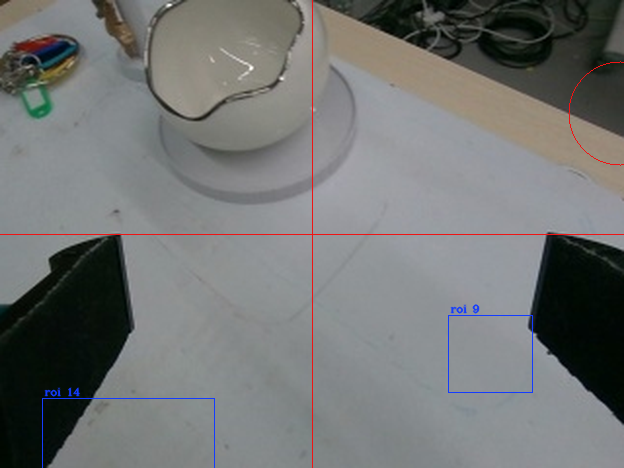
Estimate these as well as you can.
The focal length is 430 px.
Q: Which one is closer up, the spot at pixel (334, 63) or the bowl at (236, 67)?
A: The bowl at (236, 67)
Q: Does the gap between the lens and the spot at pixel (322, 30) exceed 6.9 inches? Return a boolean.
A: True
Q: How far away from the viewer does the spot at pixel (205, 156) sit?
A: About 13.1 inches
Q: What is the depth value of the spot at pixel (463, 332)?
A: About 10.9 inches
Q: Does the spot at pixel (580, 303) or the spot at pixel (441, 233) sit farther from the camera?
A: The spot at pixel (441, 233)
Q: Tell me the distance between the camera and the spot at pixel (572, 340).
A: About 3.4 inches
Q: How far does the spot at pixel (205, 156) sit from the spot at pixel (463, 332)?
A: About 8.9 inches
